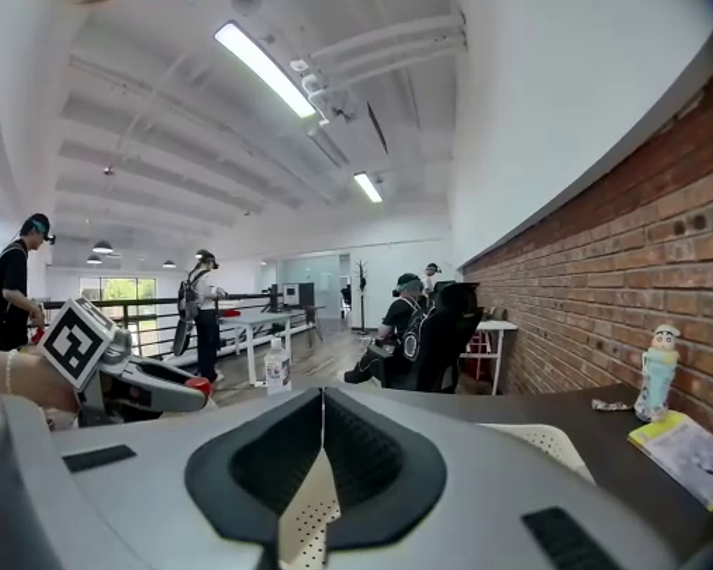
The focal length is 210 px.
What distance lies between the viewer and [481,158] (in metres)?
1.653

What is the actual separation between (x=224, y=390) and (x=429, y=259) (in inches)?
181.26

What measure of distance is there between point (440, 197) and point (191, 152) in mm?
5254

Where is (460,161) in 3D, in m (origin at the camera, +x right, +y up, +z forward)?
(1.447, 1.645, 2.549)

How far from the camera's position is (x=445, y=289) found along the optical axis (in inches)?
44.92

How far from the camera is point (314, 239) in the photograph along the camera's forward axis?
5.237m

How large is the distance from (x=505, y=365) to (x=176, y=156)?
17.410 feet

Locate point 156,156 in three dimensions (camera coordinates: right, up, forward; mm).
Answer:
(-3497, 2363, 2438)

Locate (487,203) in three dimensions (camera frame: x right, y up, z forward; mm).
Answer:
(1220, 736, 1777)

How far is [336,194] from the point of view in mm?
5030

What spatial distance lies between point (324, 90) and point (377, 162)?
220.3 centimetres

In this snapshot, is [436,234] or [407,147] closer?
[407,147]

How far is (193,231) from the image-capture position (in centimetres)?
502.5

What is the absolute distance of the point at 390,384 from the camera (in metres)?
1.428

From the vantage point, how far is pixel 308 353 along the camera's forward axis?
352.7 centimetres

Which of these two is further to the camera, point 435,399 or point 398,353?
point 398,353

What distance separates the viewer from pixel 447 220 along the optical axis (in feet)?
15.398

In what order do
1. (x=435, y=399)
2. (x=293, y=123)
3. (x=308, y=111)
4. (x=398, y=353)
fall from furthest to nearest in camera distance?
1. (x=293, y=123)
2. (x=308, y=111)
3. (x=398, y=353)
4. (x=435, y=399)

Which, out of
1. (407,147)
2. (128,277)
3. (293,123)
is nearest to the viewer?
(293,123)

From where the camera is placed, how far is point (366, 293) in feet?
16.870

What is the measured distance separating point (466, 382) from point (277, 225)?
5.361 metres

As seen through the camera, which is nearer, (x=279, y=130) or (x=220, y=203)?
(x=279, y=130)

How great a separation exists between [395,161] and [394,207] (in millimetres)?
1590
